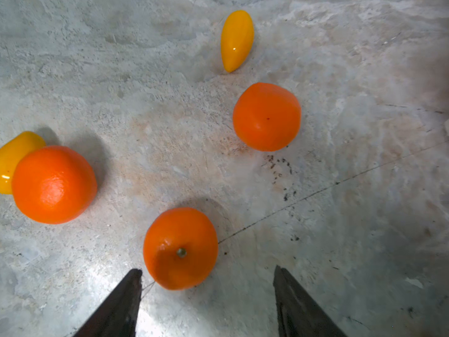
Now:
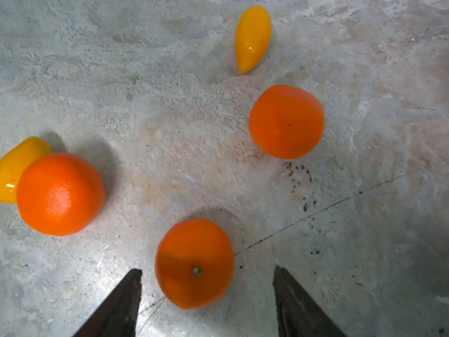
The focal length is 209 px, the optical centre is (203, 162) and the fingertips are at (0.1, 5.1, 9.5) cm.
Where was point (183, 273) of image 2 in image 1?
[169, 255]
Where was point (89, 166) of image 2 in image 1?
[81, 159]
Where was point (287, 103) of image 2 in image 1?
[266, 99]
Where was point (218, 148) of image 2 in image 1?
[204, 143]
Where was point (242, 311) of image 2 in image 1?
[226, 294]
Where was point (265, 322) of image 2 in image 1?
[248, 304]
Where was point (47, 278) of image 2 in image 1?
[40, 266]
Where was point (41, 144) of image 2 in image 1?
[35, 138]
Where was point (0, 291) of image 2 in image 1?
out of view
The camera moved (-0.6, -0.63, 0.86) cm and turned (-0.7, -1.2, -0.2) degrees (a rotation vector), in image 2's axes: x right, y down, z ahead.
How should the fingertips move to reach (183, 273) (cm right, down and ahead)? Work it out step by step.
In image 1: (169, 255)
Lens distortion: small
Without the rotation = (169, 255) rotated by (0.7, 1.2, 0.2) degrees = (173, 252)
Disparity in y = 252 - 273 = -21 px
Pixels from centre = 252 - 162 = 90 px
Depth = (focal length × move down - pixels from centre × move ahead) / disparity = (209 × (-0.63) - 90 × 0.86) / (-21) = (-131.67 - 77.4) / (-21) = -209.07 / (-21) = 10.0 cm
Right of the camera ≈ -0.9 cm
Down from the camera ≈ 4.9 cm
Offset = (right, down, depth) - fingertips = (-0.9, 4.9, 10.0) - (0.1, 5.1, 9.5) = (-1.0, -0.2, 0.5) cm
Between the fingers? yes
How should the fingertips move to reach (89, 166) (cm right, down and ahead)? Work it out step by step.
In image 1: (81, 159)
Lens distortion: small
Without the rotation = (81, 159) rotated by (0.7, 1.2, 0.2) degrees = (87, 156)
Disparity in y = 156 - 166 = -10 px
Pixels from centre = 156 - 162 = -6 px
Depth = (focal length × move down - pixels from centre × move ahead) / disparity = (209 × (-0.63) - (-6) × 0.86) / (-10) = (-131.67 - (-5.16)) / (-10) = -126.51 / (-10) = 12.7 cm
Right of the camera = (x - centre x) × depth / focal length = (89 - 203) × 12.7 / 209 = -6.9 cm
Down from the camera = (y - centre y) × depth / focal length = (166 - 162) × 12.7 / 209 = 0.2 cm
Offset = (right, down, depth) - fingertips = (-6.9, 0.2, 12.7) - (0.1, 5.1, 9.5) = (-7.0, -4.9, 3.2) cm
Between the fingers? no
